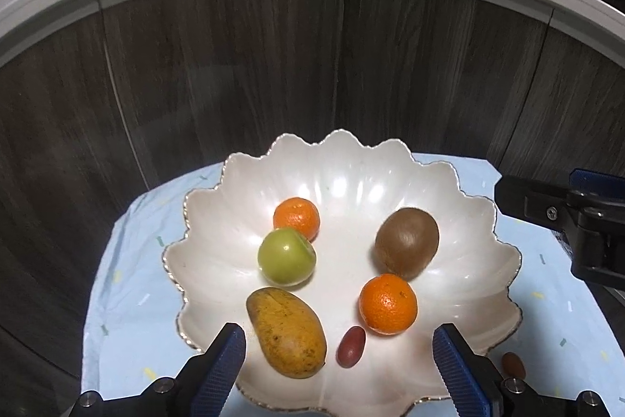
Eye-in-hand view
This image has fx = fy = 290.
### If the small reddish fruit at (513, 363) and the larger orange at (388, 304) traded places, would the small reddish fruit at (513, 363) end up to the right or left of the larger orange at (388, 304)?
left

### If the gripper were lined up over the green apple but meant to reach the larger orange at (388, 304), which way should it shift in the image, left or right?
right

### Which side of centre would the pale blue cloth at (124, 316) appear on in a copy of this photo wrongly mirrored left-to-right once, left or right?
right

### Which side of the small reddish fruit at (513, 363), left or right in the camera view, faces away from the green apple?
right

